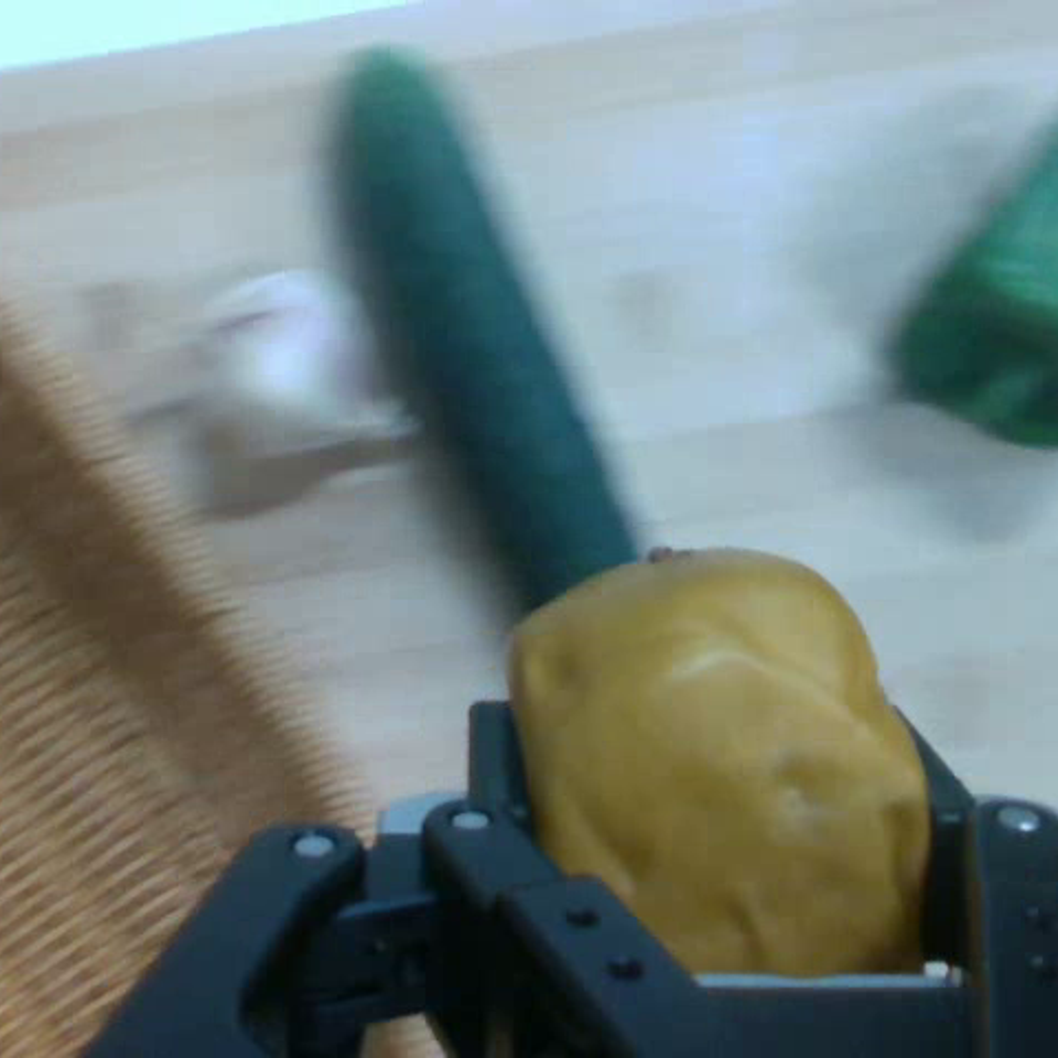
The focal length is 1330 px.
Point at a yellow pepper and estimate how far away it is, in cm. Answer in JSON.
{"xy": [721, 761], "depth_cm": 14.2}
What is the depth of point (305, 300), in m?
0.364
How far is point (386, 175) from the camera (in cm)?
35.4
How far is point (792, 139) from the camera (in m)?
0.377
